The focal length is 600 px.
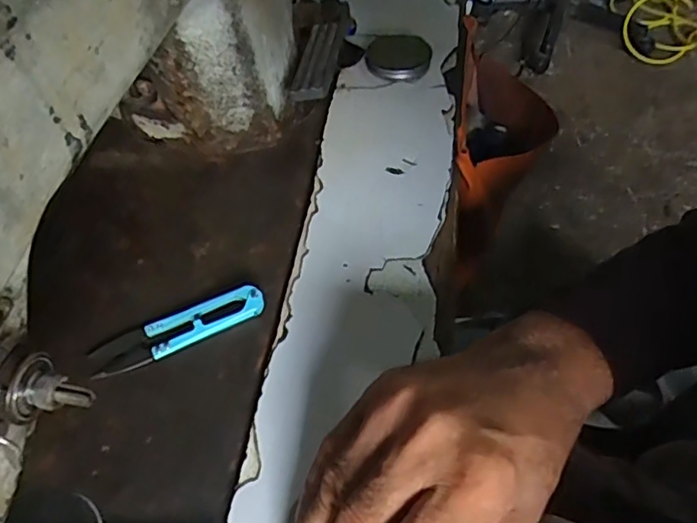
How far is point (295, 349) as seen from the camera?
0.344 m

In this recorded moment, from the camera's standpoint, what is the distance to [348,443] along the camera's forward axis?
26.3 centimetres

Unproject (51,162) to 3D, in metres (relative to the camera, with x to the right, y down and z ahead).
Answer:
(-0.101, -0.034, 0.203)

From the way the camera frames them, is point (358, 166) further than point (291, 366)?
Yes

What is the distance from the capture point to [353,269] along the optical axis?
376 millimetres

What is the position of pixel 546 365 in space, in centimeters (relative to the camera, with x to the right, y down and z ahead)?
(9.5, 4.9, 28.8)

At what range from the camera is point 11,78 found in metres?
0.179

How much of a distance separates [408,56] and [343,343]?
25.7 centimetres

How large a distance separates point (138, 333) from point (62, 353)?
0.042 metres

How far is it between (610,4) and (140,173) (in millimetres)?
1854

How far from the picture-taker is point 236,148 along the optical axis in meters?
0.452

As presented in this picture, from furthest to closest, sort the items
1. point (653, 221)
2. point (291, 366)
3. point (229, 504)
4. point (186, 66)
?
point (653, 221), point (186, 66), point (291, 366), point (229, 504)

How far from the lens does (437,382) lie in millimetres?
265

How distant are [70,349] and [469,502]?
242 millimetres

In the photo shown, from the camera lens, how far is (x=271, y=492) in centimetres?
30.1

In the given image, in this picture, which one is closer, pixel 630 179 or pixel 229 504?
pixel 229 504

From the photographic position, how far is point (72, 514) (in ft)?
0.973

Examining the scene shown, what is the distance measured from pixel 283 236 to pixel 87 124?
7.57 inches

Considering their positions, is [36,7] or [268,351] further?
[268,351]

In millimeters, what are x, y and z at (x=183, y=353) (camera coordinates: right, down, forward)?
(-95, 53, 349)

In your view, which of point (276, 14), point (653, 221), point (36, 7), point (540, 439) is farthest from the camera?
point (653, 221)

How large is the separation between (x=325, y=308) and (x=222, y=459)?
101mm

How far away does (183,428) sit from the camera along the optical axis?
1.063 ft
